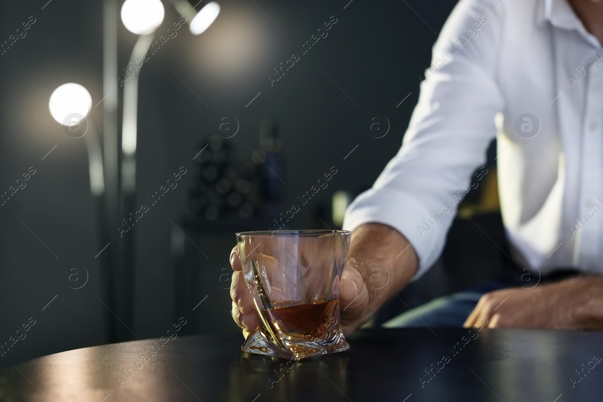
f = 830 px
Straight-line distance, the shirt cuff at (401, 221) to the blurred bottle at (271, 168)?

45.2 inches

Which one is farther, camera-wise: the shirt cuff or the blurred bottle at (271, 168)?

the blurred bottle

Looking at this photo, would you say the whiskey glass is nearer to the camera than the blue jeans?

yes

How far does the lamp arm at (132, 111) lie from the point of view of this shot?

74.0 inches

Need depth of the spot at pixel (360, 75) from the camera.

94.4 inches

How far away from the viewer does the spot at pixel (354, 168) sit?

94.8 inches

